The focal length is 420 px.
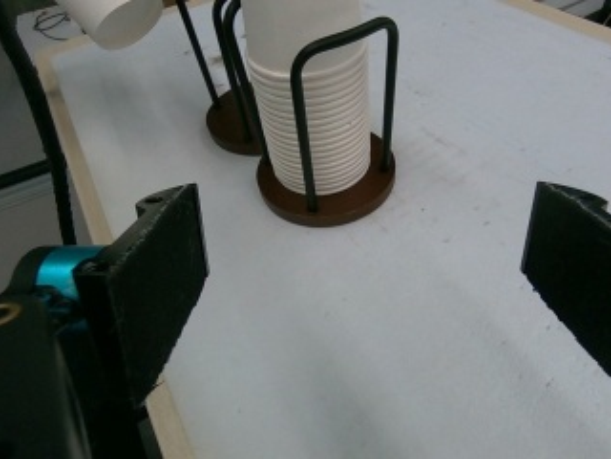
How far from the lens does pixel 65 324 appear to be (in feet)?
0.234

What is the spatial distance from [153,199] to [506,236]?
239 mm

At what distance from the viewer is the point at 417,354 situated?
0.224m

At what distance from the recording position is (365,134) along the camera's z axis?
0.940 feet

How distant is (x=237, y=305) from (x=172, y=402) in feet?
0.212

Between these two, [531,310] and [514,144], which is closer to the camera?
[531,310]

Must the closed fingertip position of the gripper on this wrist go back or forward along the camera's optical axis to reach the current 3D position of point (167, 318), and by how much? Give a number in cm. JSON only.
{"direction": "back", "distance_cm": 2.4}

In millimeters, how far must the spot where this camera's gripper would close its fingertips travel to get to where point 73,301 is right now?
68

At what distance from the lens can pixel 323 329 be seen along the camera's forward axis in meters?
0.242

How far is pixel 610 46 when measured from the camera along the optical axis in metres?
0.400

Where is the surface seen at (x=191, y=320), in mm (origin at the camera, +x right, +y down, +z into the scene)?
(-69, 56, 259)

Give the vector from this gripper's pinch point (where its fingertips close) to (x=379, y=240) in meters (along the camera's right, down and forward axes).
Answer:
(0.034, 0.001, 0.168)

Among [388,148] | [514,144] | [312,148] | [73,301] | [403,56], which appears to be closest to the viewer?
[73,301]

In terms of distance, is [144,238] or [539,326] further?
[539,326]

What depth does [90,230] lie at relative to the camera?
1.067 ft

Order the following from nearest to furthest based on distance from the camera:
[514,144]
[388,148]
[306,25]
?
[306,25]
[388,148]
[514,144]

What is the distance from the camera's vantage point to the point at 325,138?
0.263 meters

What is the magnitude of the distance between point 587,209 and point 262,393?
0.186 metres

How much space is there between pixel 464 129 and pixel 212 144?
22.0 cm

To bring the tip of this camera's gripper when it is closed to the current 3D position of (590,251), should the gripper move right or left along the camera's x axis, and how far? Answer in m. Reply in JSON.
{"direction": "right", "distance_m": 0.043}

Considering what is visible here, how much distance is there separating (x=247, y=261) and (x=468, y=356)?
0.493 feet

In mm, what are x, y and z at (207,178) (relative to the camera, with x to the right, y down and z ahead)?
(-80, -41, 345)

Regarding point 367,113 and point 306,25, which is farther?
point 367,113

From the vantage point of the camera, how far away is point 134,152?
38.3 cm

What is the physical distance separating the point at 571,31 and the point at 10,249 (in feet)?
4.664

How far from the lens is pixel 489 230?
0.272 metres

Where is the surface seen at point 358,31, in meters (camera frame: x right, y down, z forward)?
(0.027, -0.100, 0.207)
